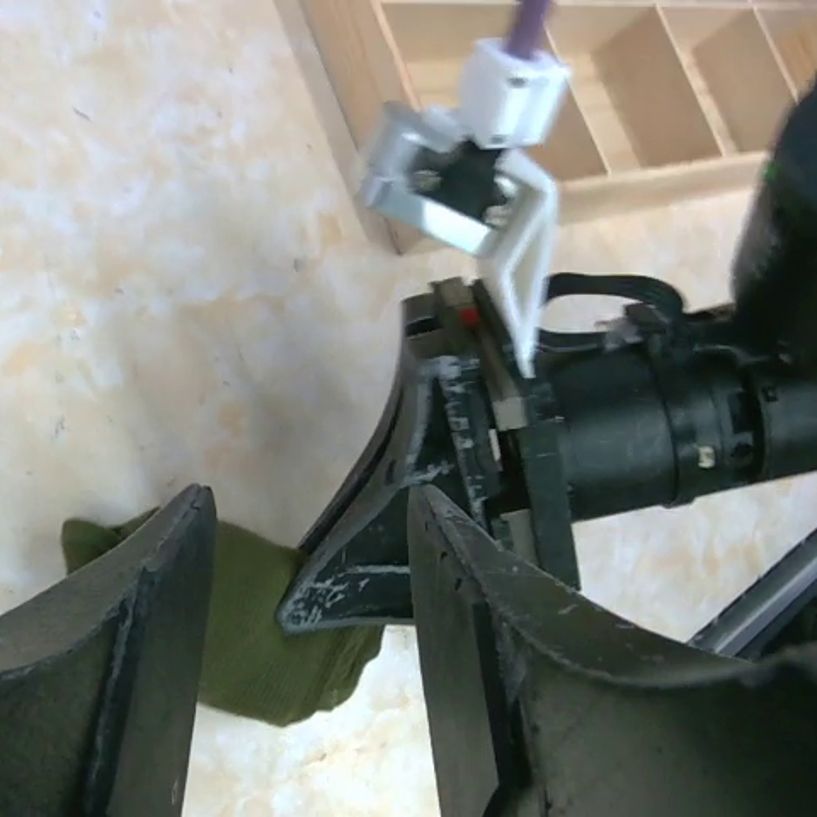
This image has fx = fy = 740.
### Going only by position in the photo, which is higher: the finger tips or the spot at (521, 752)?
The finger tips

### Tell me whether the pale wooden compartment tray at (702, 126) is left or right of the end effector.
Right

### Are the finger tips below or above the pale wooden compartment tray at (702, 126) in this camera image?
Below

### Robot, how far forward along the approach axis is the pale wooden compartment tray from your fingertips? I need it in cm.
34.2 centimeters

